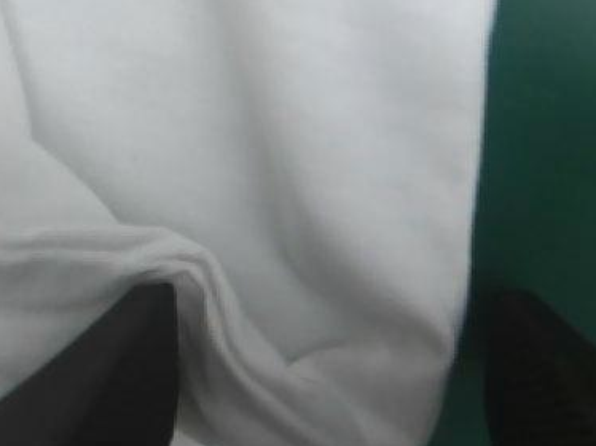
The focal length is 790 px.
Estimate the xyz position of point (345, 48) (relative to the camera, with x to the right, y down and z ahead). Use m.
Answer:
(0.006, -0.024, 0.106)

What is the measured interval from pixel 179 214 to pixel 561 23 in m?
0.063

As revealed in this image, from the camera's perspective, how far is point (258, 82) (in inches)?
4.32

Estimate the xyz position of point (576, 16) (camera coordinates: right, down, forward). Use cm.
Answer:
(3.8, -2.8, 10.3)

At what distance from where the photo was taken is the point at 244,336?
0.129m

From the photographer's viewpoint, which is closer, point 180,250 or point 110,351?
point 110,351

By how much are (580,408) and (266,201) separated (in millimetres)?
54

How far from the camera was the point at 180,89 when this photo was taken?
11.5 centimetres

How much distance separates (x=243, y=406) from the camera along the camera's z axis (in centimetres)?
13.2

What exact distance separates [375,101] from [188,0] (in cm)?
3.0

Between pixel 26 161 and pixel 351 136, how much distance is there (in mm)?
50

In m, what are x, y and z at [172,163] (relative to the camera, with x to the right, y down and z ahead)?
(-0.019, -0.009, 0.121)

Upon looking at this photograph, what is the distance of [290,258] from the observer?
0.410 feet

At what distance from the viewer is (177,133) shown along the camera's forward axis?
4.66 inches

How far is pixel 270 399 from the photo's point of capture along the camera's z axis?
129mm

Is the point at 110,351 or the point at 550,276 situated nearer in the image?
the point at 110,351

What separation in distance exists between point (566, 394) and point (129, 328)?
54 millimetres

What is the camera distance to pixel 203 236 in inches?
4.95

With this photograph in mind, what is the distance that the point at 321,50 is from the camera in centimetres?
10.6

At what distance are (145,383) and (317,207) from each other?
1.31 inches

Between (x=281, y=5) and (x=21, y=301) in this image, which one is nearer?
(x=281, y=5)
